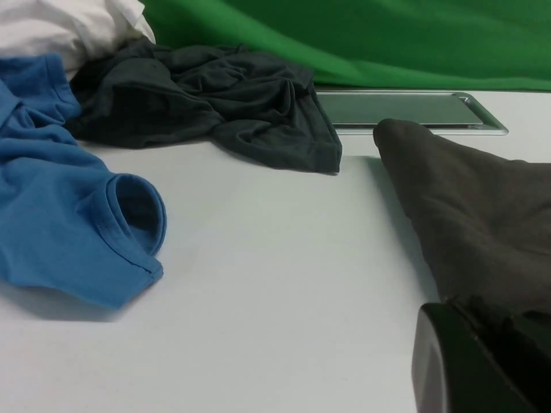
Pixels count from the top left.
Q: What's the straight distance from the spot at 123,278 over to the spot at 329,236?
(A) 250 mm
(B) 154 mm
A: (B) 154 mm
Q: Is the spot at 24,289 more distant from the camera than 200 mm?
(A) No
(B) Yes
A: (B) Yes
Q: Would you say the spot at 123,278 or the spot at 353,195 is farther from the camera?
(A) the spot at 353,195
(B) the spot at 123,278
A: (A) the spot at 353,195
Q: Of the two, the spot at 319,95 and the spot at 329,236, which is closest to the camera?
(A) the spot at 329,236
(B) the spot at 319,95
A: (A) the spot at 329,236
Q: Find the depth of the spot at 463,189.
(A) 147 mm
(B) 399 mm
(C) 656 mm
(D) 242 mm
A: (B) 399 mm
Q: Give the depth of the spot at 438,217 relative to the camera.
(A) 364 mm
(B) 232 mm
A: (A) 364 mm
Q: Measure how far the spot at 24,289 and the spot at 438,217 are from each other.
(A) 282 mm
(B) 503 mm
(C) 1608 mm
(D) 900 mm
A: (A) 282 mm
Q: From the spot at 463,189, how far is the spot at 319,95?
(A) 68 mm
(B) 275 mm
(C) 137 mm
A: (B) 275 mm
